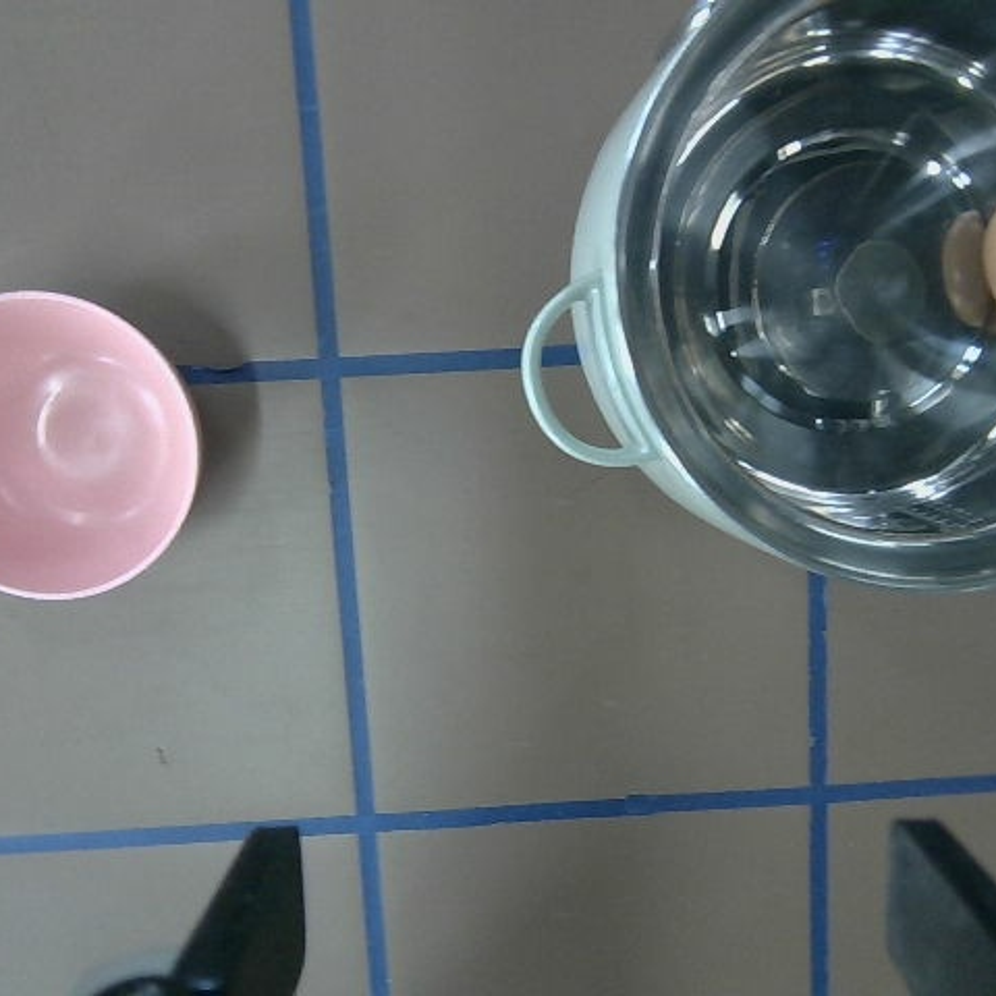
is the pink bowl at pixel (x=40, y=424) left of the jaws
Yes.
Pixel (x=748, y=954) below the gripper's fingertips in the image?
Yes.
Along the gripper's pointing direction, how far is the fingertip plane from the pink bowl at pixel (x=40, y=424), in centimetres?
30.9 centimetres.
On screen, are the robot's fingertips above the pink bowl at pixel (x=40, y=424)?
No.
